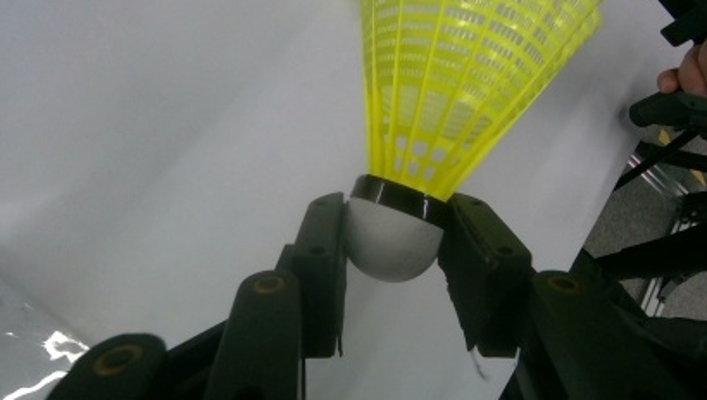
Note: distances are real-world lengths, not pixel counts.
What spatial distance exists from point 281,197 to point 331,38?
0.13 m

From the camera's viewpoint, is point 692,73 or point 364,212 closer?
point 364,212

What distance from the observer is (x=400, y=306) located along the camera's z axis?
25.7 cm

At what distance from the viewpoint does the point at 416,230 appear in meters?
0.09

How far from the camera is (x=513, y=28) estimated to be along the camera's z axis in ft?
0.25

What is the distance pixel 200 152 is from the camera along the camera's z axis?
9.45 inches

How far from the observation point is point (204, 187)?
0.24 metres

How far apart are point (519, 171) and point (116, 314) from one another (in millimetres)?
301

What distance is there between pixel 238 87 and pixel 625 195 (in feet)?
4.64

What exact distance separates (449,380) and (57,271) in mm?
250

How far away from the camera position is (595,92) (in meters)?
0.35

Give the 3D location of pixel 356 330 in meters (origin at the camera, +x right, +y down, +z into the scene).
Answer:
(0.002, 0.086, 0.246)

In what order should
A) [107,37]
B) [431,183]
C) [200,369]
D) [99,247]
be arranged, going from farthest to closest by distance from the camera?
[107,37]
[99,247]
[431,183]
[200,369]

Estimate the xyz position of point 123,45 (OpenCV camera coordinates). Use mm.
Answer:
(-146, -98, 239)

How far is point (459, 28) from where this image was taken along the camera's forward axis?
77 mm

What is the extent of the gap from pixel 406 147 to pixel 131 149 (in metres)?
0.21

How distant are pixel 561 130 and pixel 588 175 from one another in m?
0.05

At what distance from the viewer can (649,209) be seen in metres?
1.28

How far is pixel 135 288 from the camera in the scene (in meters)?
0.22

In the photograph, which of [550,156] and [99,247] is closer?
[99,247]

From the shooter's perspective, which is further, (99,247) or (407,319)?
(407,319)

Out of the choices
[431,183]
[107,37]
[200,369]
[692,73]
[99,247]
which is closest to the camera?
[200,369]

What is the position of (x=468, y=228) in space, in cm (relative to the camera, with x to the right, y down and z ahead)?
(2.6, 0.6, 8.5)
